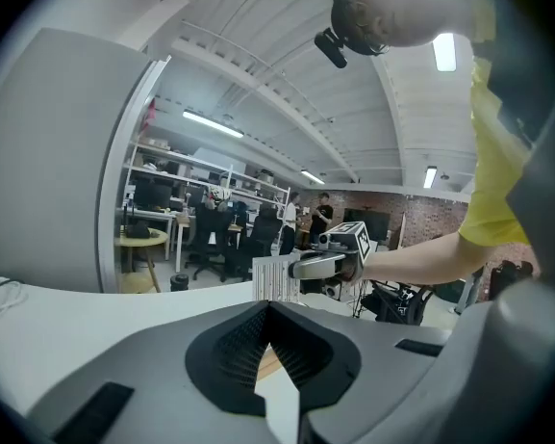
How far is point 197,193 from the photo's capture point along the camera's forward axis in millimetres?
2309

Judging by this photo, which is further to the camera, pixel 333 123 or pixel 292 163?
pixel 292 163

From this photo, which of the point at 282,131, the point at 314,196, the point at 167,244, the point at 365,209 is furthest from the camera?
the point at 314,196

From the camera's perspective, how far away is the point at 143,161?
197.0cm

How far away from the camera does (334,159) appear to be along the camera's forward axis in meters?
3.343

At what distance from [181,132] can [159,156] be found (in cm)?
73.9

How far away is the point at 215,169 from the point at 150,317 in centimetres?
323.4

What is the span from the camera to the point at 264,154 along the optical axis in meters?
4.041

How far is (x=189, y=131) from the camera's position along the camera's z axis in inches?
106.23

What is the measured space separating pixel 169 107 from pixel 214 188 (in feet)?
7.936

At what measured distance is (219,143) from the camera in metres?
3.249

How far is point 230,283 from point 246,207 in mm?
1286

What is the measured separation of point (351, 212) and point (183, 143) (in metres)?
5.007

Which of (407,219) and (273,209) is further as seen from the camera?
(407,219)

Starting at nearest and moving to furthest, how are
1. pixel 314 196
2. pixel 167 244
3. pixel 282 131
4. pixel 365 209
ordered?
pixel 167 244 < pixel 282 131 < pixel 365 209 < pixel 314 196

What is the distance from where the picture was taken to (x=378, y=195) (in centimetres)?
403.6

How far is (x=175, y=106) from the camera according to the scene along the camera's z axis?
2.101 m

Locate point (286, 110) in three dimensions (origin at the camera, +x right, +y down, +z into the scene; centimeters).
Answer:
(15.1, -177.9, 201.0)

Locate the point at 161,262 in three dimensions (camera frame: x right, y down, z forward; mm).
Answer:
(-1820, 626, 1855)

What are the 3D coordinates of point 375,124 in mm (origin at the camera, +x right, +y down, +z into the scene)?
(1677, -1660, 1977)

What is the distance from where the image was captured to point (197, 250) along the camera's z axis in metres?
1.768

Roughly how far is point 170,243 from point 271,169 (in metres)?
3.372

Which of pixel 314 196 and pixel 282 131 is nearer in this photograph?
pixel 282 131
